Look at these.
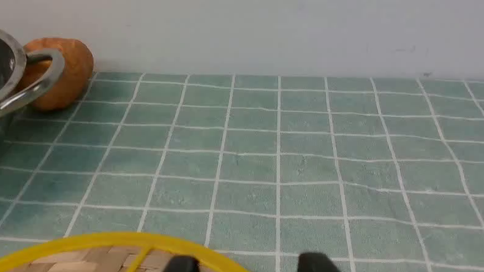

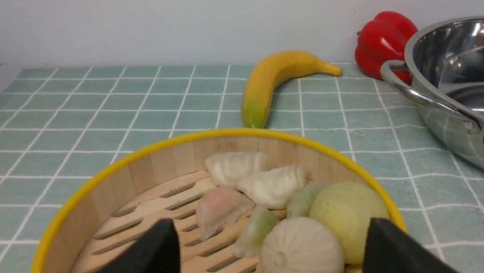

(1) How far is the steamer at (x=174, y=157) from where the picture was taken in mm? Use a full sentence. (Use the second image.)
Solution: The distance between the lens and the steamer at (x=174, y=157) is 350 mm.
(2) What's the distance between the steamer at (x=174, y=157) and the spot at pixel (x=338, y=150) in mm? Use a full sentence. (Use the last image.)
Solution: Taking depth into account, the steamer at (x=174, y=157) and the spot at pixel (x=338, y=150) are 157 mm apart.
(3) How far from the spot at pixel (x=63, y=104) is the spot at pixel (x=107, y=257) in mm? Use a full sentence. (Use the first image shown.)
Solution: The distance from the spot at pixel (x=107, y=257) to the spot at pixel (x=63, y=104) is 220 mm.
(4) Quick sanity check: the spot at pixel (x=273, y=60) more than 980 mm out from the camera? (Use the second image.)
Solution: no
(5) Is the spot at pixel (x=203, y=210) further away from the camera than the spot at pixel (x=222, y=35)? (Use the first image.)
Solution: no
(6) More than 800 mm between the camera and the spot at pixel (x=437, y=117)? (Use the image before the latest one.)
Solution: no
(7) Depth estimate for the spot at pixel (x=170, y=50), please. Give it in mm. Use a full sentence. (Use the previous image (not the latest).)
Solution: The spot at pixel (x=170, y=50) appears at a camera distance of 578 mm.
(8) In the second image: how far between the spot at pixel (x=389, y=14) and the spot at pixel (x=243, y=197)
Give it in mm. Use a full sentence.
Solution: The estimated distance from the spot at pixel (x=243, y=197) to the spot at pixel (x=389, y=14) is 315 mm.
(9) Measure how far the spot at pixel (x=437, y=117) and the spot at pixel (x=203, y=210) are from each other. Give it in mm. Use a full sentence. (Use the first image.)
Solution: The estimated distance from the spot at pixel (x=203, y=210) to the spot at pixel (x=437, y=117) is 246 mm.
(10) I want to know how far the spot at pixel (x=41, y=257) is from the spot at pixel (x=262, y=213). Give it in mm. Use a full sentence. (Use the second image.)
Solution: The Euclidean distance from the spot at pixel (x=41, y=257) to the spot at pixel (x=262, y=213) measures 139 mm.
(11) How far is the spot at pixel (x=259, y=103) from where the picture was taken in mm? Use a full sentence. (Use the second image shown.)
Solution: In camera coordinates, the spot at pixel (x=259, y=103) has a depth of 425 mm.
